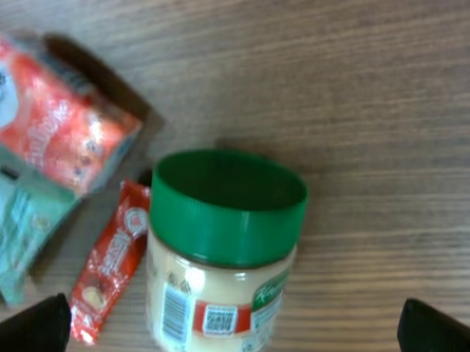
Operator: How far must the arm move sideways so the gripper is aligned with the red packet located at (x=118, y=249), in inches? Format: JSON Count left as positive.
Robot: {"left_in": 2.7}
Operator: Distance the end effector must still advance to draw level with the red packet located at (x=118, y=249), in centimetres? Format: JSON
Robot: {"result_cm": 9.8}
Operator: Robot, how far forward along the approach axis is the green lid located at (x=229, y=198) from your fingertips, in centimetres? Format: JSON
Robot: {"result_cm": 4.1}
